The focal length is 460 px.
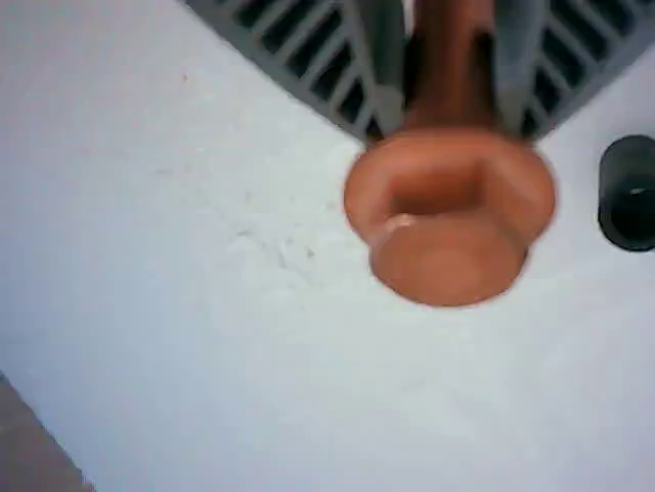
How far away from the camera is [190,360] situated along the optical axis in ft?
0.776

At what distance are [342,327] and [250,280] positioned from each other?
5.7 centimetres

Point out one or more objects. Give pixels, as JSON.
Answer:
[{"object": "bolt", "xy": [450, 220]}]

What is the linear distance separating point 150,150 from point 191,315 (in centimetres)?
9.2

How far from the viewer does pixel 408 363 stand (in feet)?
0.854

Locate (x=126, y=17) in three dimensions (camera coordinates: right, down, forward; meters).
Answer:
(-0.112, -0.131, 0.276)

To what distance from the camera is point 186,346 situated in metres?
0.237

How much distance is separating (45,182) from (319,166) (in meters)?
0.146

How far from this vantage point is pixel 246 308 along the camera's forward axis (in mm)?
247

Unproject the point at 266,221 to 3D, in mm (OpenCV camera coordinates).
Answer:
(-28, -10, 261)

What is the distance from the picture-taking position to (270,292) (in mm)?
252

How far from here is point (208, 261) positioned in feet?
0.810

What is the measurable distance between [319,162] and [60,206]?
0.141m

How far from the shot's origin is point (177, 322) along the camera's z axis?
23.8cm

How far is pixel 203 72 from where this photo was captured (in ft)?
0.906
